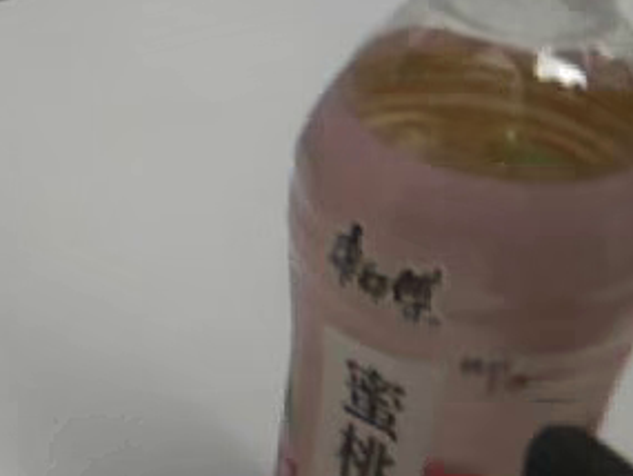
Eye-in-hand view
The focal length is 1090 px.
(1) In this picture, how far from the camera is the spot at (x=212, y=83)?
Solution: About 478 millimetres.
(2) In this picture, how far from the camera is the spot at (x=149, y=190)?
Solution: About 408 millimetres.
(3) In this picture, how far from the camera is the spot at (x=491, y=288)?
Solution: About 166 millimetres.
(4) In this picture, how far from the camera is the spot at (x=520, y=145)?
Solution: About 163 millimetres.
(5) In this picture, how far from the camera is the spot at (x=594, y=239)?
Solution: About 166 millimetres.
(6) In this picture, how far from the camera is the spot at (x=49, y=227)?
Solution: About 383 millimetres.
